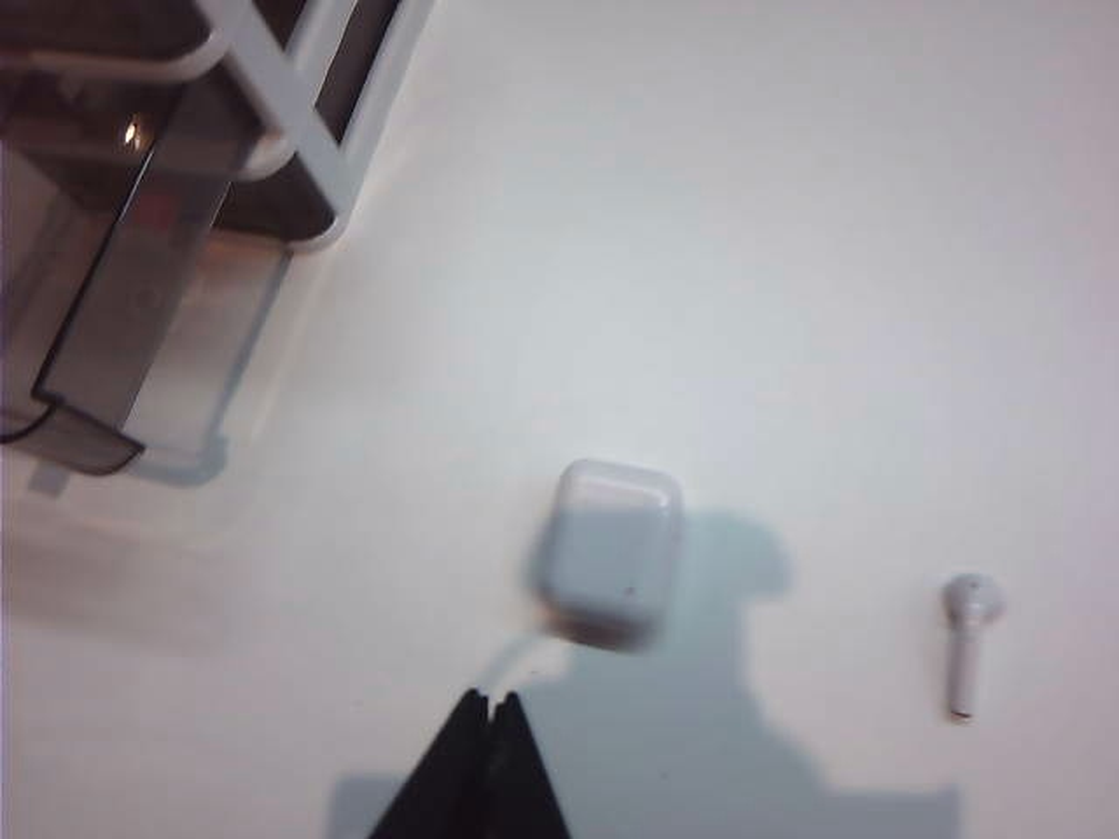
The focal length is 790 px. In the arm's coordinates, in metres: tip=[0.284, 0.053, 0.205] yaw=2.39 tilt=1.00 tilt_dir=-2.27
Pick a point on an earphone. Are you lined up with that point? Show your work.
Earphone: pixel (966, 645)
Going straight down, the gripper lands at: (591, 771)
Gap right in the image ≈ 0.120 m
Gap up in the image ≈ 0.038 m
Image right, in the arm's axes = (cos(yaw), sin(yaw)) = (cos(2.39), sin(2.39)) = (-0.731, 0.683)
Image up, in the arm's axes = (-sin(yaw), cos(yaw)) = (-0.683, -0.731)
Move = gap right · image right + gap up · image up = 0.120 · (-0.731, 0.683) + 0.038 · (-0.683, -0.731) = (-0.114, 0.054) m
Target = tip + move = (0.284, 0.053) + (-0.114, 0.054) = (0.170, 0.107) m
Distance to move = √((-0.114)² + 0.054²) = 0.126 m
Lined up (within 0.02 m)? 0.126 ≥ 0.02, so no
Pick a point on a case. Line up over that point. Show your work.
Case: pixel (609, 546)
Going straight down, the gripper lands at: (591, 771)
Gap right in the image ≈ 0.006 m
Gap up in the image ≈ 0.066 m
Image right, in the arm's axes = (cos(yaw), sin(yaw)) = (cos(2.39), sin(2.39)) = (-0.731, 0.683)
Image up, in the arm's axes = (-sin(yaw), cos(yaw)) = (-0.683, -0.731)
Move = gap right · image right + gap up · image up = 0.006 · (-0.731, 0.683) + 0.066 · (-0.683, -0.731) = (-0.049, -0.044) m
Target = tip + move = (0.284, 0.053) + (-0.049, -0.044) = (0.235, 0.009) m
Distance to move = √((-0.049)² + (-0.044)²) = 0.066 m
Already lined up (within 0.02 m)? 0.066 ≥ 0.02, so no
